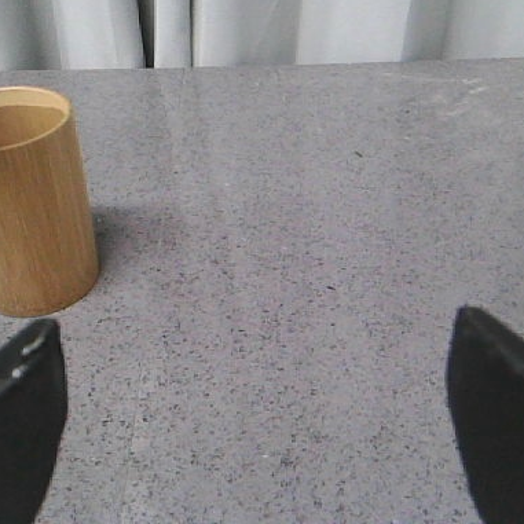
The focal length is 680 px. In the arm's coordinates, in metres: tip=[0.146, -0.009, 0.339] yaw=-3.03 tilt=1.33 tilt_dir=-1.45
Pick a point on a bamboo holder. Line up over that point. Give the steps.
Bamboo holder: at (18, 193)
Spot straight below the gripper: below the image
Error right in the image ≈ -0.149 m
Error up in the image ≈ 0.237 m
Image right, in the arm's axes = (cos(yaw), sin(yaw)) = (cos(-3.03), sin(-3.03)) = (-0.994, -0.111)
Image up, in the arm's axes = (-sin(yaw), cos(yaw)) = (0.111, -0.994)
Move = error right · image right + error up · image up = -0.149 · (-0.994, -0.111) + 0.237 · (0.111, -0.994) = (0.174, -0.219) m
Goal = tip + move = (0.146, -0.009) + (0.174, -0.219) = (0.320, -0.228) m
Distance to move = √(0.174² + (-0.219)²) = 0.280 m
Lined up already (within 0.02 m)? 0.280 ≥ 0.02, so no
